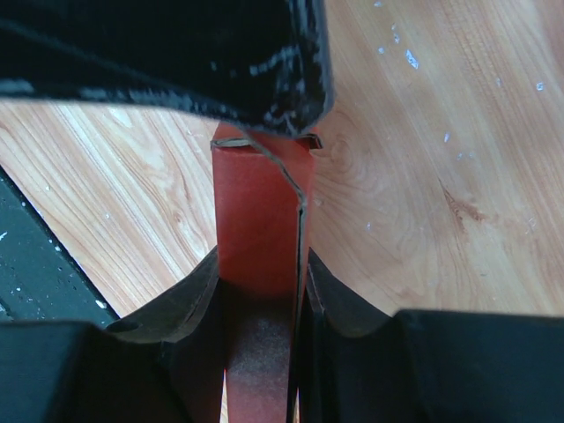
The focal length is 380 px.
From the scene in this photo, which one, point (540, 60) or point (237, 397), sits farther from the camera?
point (540, 60)

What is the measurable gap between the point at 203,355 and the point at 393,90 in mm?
140

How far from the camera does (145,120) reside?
0.186m

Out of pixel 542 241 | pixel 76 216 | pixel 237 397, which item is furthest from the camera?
pixel 76 216

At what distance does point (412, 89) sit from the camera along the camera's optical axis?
0.552ft

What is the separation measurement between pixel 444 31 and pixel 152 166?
148 millimetres

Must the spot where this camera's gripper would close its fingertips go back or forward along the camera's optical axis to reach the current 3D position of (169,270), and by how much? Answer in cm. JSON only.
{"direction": "forward", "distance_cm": 6.6}

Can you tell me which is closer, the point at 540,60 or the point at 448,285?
the point at 540,60

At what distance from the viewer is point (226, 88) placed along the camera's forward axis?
5.7cm

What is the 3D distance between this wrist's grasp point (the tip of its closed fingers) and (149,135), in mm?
86

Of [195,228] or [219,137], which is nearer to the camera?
[219,137]

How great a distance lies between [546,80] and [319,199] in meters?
0.107

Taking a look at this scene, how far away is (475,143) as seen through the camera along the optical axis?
0.569 feet

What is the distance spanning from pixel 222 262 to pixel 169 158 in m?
0.110

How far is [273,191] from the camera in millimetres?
86

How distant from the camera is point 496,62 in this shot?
0.529 ft

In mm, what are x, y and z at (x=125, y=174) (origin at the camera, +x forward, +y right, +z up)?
(197, -84, 20)

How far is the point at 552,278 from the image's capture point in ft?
0.629

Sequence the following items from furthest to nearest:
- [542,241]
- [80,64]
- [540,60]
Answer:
[542,241], [540,60], [80,64]

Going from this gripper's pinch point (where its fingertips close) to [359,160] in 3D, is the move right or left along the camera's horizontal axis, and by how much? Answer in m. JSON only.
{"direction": "right", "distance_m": 0.051}

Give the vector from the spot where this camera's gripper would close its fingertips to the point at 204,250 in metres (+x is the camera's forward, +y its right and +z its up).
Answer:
(0.059, -0.029, -0.005)

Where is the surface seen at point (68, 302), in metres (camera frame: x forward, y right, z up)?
(0.229, -0.135, -0.057)

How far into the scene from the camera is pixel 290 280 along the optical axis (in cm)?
9.7

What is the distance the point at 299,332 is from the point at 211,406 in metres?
0.029

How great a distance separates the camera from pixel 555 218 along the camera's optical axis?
181 mm

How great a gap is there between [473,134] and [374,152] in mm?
43

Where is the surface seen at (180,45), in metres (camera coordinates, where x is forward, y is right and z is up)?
(0.049, -0.014, 0.022)
